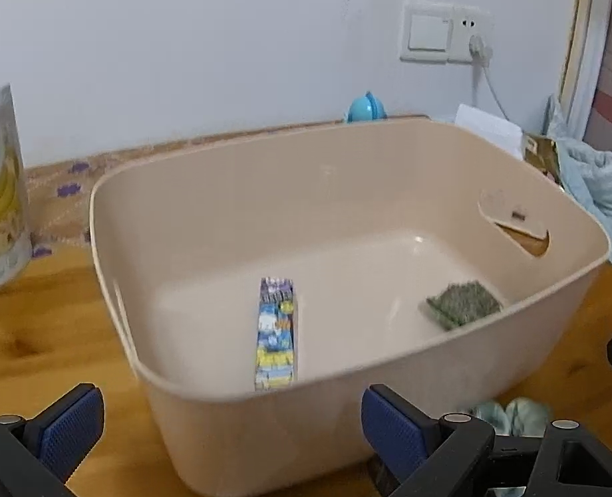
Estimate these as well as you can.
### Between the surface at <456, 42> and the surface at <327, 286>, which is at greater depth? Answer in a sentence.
Of the surface at <456, 42> and the surface at <327, 286>, the one farther from the camera is the surface at <456, 42>.

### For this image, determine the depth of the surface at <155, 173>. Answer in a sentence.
The surface at <155, 173> is at a depth of 317 millimeters.

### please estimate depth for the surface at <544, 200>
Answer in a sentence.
The distance from the camera to the surface at <544, 200> is 333 millimeters.

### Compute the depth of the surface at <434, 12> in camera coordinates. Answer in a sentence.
The camera sees the surface at <434, 12> at a depth of 649 millimeters.

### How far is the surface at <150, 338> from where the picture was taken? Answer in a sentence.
The range from the camera to the surface at <150, 338> is 335 millimeters.

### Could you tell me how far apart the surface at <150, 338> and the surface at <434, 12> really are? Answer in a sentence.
From the surface at <150, 338> to the surface at <434, 12> it is 597 millimeters.

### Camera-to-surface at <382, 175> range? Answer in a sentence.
The distance between the camera and the surface at <382, 175> comes out to 408 millimeters.

